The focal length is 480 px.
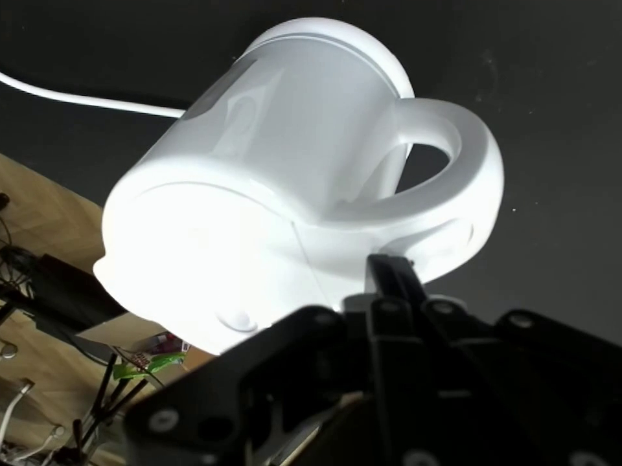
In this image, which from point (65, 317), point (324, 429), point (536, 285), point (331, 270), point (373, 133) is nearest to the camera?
point (324, 429)

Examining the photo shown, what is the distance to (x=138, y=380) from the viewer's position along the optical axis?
2.071 meters

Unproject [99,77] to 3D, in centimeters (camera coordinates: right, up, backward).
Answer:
(-16.8, 12.3, -37.6)

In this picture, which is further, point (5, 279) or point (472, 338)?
point (5, 279)

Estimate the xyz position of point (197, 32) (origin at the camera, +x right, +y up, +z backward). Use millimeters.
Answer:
(-79, 140, -330)

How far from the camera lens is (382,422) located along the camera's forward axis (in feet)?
0.253

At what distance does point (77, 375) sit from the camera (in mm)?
2481

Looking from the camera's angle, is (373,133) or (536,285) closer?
(373,133)

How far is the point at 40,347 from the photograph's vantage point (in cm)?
239.5

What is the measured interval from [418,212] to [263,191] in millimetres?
58

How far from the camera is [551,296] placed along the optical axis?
1.288ft

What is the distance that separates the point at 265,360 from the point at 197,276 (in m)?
0.113

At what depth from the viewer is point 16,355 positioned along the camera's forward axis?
2.523m

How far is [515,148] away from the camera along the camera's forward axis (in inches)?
12.67

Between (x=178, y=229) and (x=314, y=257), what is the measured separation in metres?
0.058

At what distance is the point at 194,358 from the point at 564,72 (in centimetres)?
111.3

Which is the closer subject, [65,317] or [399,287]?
[399,287]

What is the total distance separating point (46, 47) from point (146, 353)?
4.478 ft

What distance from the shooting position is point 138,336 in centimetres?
148.6

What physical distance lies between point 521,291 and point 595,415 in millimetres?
315

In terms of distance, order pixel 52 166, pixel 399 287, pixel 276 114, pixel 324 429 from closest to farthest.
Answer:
1. pixel 324 429
2. pixel 399 287
3. pixel 276 114
4. pixel 52 166

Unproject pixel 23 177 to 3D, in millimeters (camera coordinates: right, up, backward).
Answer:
(-991, 191, -1630)

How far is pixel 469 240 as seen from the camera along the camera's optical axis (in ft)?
0.625
